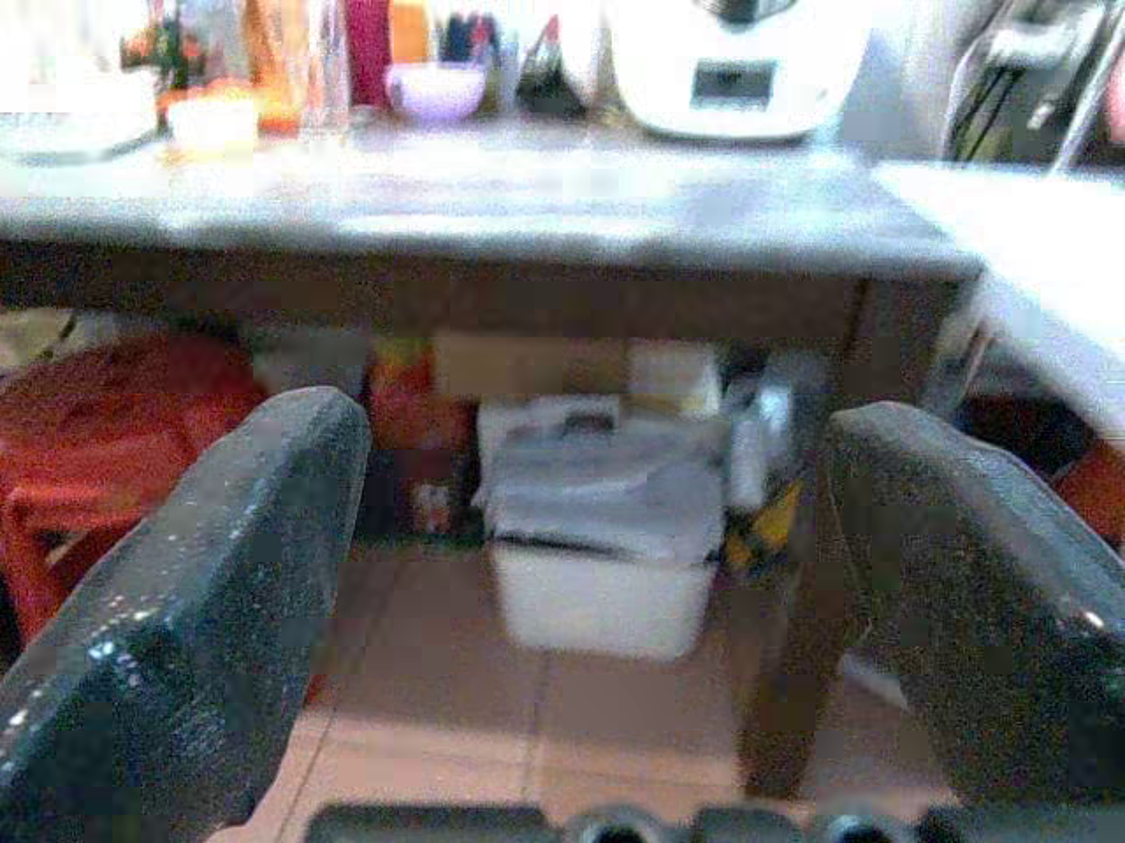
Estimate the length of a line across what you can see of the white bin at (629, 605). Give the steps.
Physical size ≈ 28.8 cm
Edges: (500, 593), (703, 613)
Size in the image = √((703 − 500)² + (613 − 593)²) = 204 px
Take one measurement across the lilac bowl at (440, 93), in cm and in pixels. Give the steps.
Physical size ≈ 12.5 cm
Edges: (387, 93), (484, 93)
Size in the image = 484 − 387 = 97 px
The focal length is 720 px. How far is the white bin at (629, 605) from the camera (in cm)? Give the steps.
Depth = focal length × physical size ÷ size in the image = 720 × 28.8 ÷ 204 = 101.6 cm
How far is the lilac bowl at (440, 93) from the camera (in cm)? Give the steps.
Depth = focal length × physical size ÷ size in the image = 720 × 12.5 ÷ 97 = 92.8 cm
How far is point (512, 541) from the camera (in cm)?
95.9
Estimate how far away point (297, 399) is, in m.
0.095
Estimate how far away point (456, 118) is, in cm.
95.1
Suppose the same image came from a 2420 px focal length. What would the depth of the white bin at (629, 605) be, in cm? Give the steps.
Depth = focal length × physical size ÷ size in the image = 2420 × 28.8 ÷ 204 = 341.6 cm
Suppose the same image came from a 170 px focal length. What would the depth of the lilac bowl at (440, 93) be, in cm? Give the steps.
Depth = focal length × physical size ÷ size in the image = 170 × 12.5 ÷ 97 = 21.9 cm
